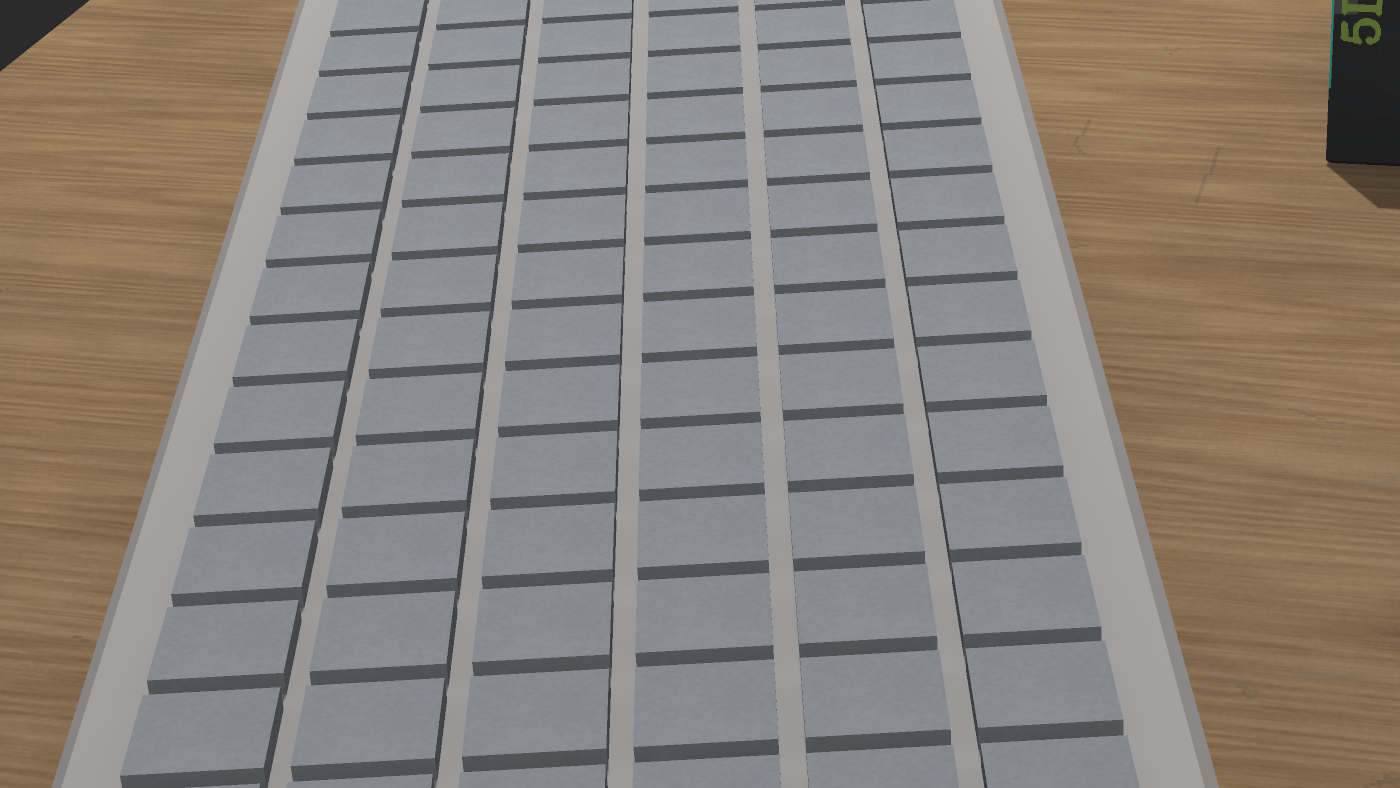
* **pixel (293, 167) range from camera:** 47.7 centimeters
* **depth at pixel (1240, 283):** 45.7 centimeters
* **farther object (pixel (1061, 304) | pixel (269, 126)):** Pixel (269, 126)
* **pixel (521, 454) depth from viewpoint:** 38.8 centimeters
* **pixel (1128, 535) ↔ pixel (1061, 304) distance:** 6.4 centimeters
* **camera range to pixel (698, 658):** 34.5 centimeters
